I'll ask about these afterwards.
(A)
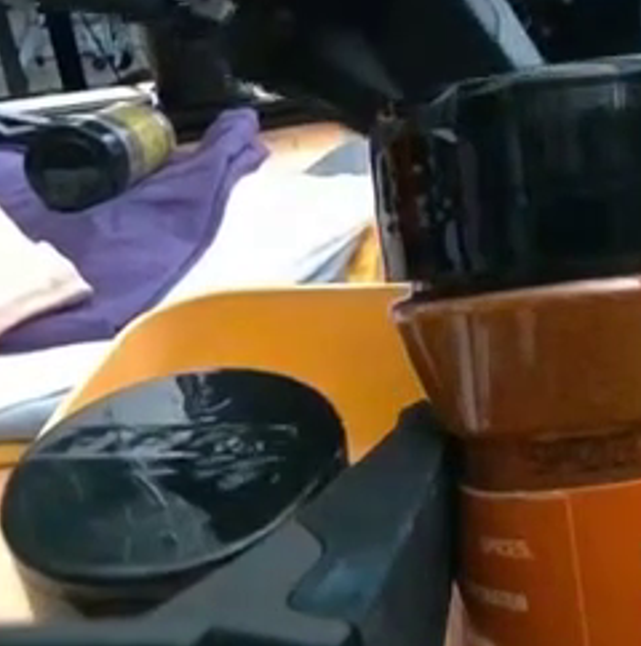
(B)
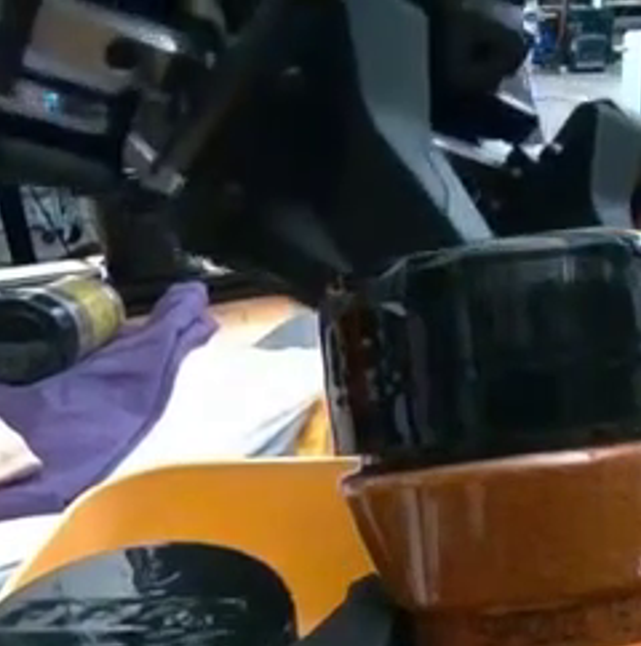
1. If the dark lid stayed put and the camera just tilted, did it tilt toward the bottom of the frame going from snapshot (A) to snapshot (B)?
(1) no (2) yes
1
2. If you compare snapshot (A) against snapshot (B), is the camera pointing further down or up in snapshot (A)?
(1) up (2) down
2
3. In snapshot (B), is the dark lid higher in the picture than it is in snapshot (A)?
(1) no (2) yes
1
